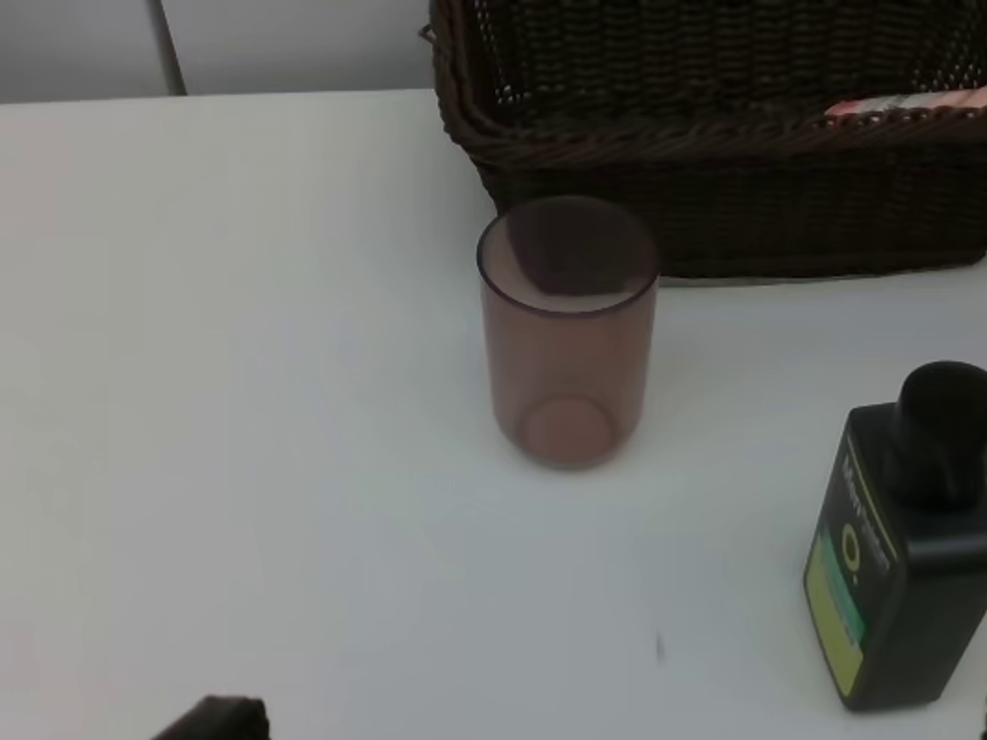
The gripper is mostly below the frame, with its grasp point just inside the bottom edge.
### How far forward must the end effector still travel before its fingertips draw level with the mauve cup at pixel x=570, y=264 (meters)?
0.33 m

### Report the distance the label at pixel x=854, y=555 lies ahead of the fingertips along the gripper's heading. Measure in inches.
9 in

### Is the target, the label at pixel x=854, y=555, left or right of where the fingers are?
right

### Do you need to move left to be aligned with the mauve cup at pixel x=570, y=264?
yes

